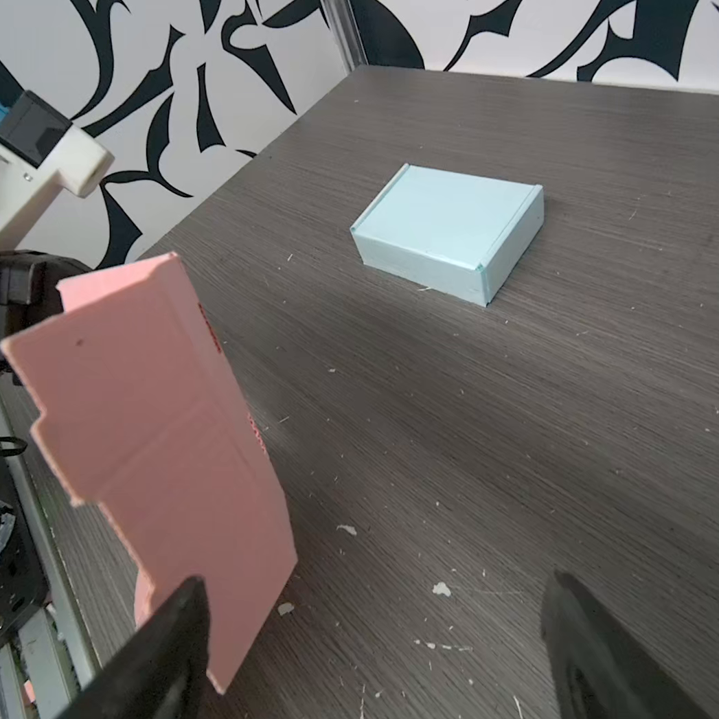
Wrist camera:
Would a 70 cm advance of the TCP along its approach vector fall short of the light blue box located at (448,228)? Reply YES or NO. Answer: NO
In image terms, is the light blue box located at (448,228) left of the end effector? Reply YES or NO. Answer: NO
